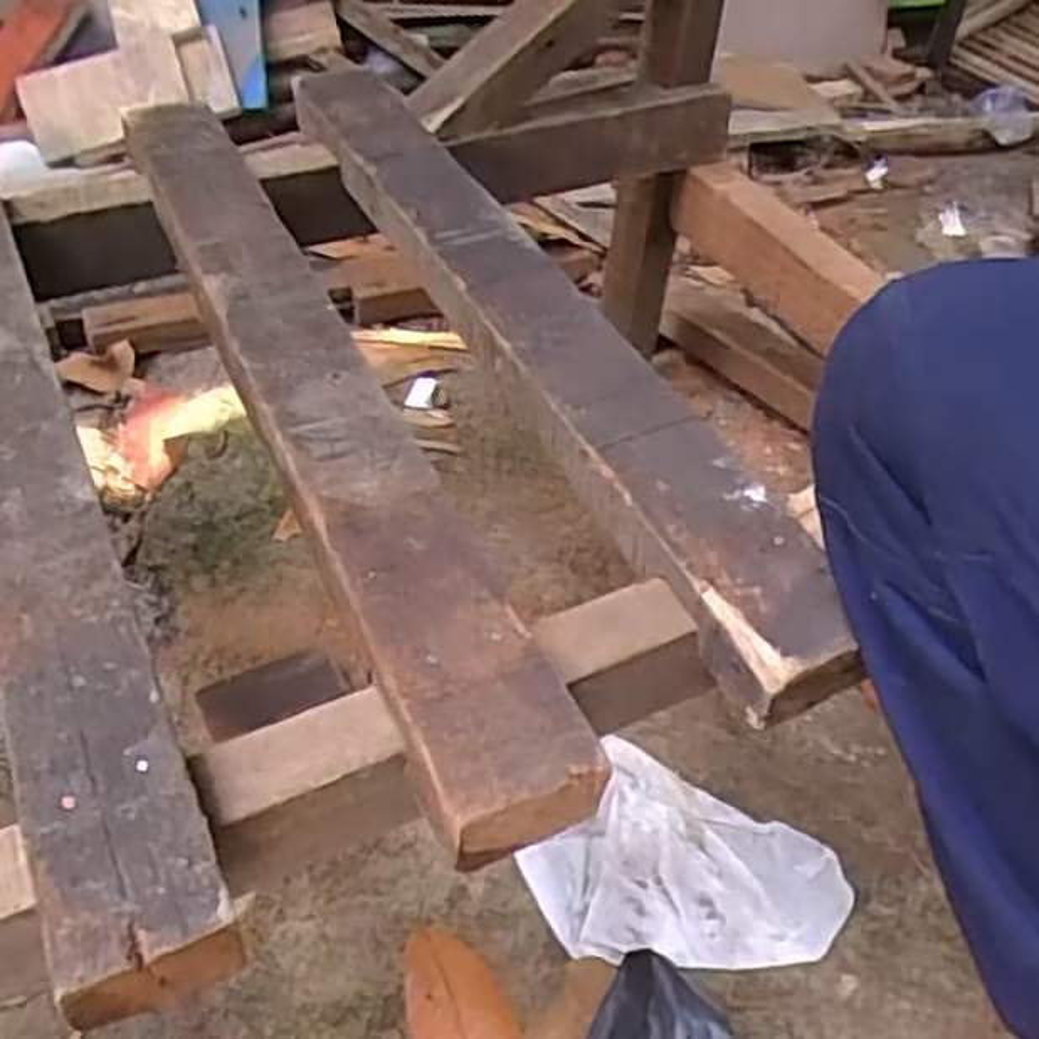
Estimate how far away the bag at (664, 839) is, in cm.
71.9
